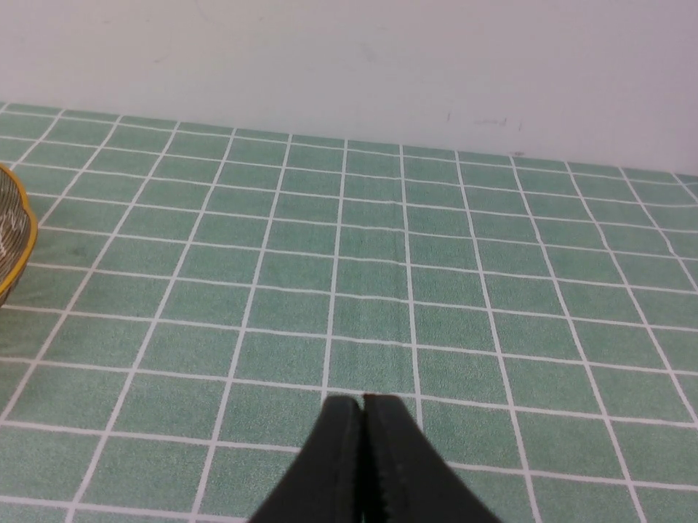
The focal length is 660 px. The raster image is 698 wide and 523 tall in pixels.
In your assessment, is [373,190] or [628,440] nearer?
[628,440]

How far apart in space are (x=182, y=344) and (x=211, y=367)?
23 millimetres

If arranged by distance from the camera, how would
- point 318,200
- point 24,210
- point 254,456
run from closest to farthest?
point 254,456, point 24,210, point 318,200

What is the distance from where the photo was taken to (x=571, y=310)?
420 mm

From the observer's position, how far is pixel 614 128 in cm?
58.3

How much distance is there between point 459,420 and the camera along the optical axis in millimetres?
332

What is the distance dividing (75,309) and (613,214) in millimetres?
403

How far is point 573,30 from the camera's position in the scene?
1.752ft

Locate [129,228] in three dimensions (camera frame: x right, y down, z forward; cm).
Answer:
(-14.5, -2.2, 43.5)

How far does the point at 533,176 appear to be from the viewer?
1.860ft

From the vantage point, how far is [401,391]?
34.0 centimetres

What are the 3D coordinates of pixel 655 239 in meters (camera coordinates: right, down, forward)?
(0.232, -0.017, 0.506)

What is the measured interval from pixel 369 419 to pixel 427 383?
25.5 centimetres

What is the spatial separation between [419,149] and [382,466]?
0.514 metres

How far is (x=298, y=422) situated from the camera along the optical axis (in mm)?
318

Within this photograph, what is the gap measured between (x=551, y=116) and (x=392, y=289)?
0.862 ft

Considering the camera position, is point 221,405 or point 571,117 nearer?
point 221,405

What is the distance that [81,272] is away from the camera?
392mm

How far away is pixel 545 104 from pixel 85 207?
38.1 centimetres

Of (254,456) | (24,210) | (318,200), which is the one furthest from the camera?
(318,200)

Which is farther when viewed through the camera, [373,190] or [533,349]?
[373,190]

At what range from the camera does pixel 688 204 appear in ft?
1.845

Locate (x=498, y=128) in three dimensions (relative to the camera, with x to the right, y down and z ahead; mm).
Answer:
(131, -117, 585)
